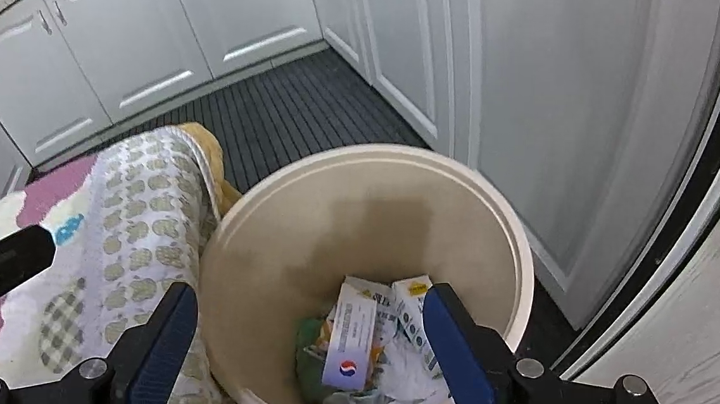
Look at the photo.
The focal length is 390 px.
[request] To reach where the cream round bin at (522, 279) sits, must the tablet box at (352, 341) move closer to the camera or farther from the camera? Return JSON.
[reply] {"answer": "closer"}
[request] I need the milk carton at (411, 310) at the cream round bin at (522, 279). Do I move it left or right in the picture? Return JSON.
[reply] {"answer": "right"}
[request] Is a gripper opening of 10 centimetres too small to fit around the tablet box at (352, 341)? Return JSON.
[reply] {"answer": false}
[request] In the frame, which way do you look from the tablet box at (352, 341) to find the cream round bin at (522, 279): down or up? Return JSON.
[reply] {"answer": "up"}
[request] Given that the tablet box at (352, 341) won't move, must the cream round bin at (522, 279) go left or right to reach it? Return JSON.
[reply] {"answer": "left"}
